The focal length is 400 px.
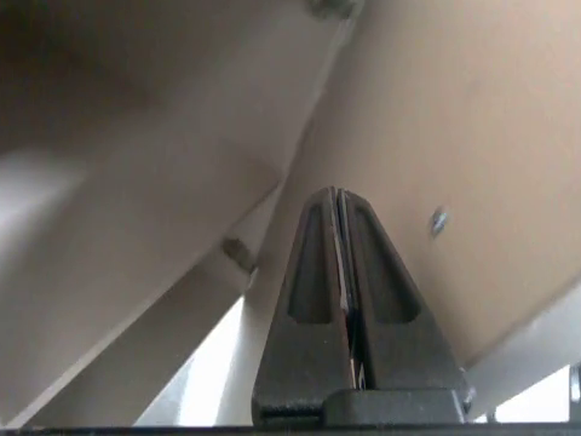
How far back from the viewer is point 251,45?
17.32 inches

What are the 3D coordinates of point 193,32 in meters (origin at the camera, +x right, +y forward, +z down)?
(-0.111, 0.456, -0.213)

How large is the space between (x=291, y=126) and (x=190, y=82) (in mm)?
138

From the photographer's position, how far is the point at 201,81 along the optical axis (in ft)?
1.60

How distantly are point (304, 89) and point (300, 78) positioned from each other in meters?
0.01

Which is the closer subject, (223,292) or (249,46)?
(249,46)

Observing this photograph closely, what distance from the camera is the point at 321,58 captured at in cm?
41.8

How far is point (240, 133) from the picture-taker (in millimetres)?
509

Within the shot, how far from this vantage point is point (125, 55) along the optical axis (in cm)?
50.2

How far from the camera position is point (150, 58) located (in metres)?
0.49

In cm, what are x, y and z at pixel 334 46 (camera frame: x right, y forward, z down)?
(4.6, 40.6, -17.7)

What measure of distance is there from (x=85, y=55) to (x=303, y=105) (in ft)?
0.97

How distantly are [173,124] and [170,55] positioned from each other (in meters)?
0.08

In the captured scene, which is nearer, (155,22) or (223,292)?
(155,22)

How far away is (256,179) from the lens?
49.8cm

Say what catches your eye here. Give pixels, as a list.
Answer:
- beige panel (501, 144)

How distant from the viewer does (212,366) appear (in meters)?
0.68

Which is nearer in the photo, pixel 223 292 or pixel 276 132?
pixel 276 132
